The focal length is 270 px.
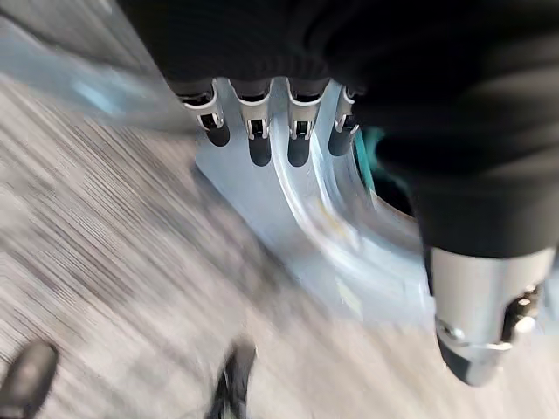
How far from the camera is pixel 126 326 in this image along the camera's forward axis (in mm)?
468

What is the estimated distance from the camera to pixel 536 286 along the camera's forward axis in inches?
2.45

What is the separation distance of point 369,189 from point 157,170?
15.75 inches

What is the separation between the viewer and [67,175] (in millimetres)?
460

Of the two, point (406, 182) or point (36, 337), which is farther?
point (36, 337)

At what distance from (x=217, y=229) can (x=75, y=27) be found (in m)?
0.387

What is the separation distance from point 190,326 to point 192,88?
0.507 metres

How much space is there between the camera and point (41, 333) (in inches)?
16.39

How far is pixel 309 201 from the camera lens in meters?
0.450

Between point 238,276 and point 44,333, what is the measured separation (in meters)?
0.318

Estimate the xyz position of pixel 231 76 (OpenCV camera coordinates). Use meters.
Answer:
(-0.016, -0.042, 0.077)

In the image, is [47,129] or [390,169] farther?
[47,129]

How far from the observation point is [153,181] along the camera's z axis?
1.723 feet

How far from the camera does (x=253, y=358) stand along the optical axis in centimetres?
55.7

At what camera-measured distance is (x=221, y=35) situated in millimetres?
62

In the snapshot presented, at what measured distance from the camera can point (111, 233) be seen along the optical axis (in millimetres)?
478

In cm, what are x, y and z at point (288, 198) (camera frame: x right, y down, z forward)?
(0.4, -4.5, 46.5)

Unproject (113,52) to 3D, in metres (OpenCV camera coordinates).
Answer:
(-0.159, -0.158, 0.250)

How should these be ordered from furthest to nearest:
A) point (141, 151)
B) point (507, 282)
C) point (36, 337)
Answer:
point (141, 151) > point (36, 337) > point (507, 282)

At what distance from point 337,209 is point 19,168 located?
1.670 ft

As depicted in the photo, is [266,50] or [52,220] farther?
[52,220]

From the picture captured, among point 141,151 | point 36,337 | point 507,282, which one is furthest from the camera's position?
point 141,151

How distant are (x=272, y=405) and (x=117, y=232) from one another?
46.0cm
